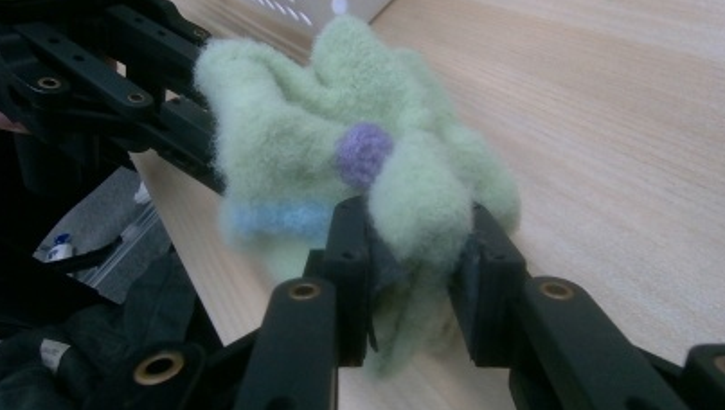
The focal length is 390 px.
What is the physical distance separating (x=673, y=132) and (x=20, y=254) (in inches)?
21.91

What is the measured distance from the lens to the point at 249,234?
11.3cm

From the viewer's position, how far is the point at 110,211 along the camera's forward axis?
1499 mm

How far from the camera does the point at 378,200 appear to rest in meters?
0.092

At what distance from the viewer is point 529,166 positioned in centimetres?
13.6

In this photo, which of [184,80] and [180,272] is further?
[180,272]

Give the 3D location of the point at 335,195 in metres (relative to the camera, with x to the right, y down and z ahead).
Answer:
(-0.007, -0.003, 0.100)

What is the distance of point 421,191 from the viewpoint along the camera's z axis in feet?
0.279

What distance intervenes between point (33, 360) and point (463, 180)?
0.363 metres

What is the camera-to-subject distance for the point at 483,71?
6.49 inches

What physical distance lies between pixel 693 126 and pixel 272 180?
0.127m

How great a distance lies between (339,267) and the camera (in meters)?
0.073

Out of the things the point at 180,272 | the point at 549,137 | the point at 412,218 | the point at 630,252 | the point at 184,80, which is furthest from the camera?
the point at 180,272

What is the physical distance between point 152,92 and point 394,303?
15.7 centimetres

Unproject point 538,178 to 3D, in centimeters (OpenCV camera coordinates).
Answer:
(6.0, -0.9, 13.2)

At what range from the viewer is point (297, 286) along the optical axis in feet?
0.231

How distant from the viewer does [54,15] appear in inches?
5.63

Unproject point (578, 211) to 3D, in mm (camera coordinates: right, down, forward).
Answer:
(68, 2, 121)

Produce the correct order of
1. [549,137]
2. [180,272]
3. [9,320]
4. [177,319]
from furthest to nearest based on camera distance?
[9,320], [180,272], [177,319], [549,137]

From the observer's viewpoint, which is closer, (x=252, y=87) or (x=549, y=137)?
(x=252, y=87)

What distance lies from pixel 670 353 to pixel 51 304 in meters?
0.540

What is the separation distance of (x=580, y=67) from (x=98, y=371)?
353 millimetres

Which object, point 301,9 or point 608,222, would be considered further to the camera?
point 301,9
